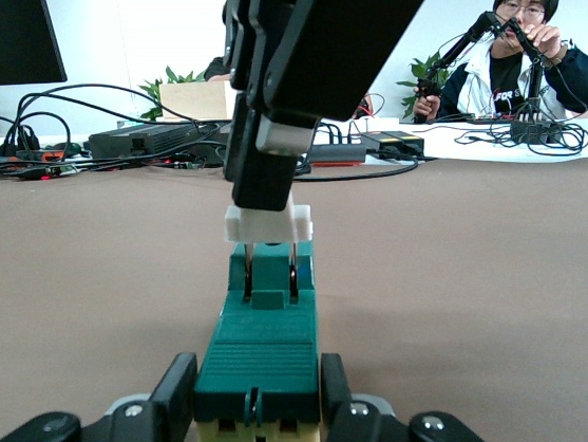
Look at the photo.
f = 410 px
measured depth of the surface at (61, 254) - 34.0 cm
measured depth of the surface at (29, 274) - 30.3 cm
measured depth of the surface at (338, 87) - 13.6 cm
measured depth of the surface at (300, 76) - 13.2 cm
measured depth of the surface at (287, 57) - 12.8 cm
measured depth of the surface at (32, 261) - 32.7 cm
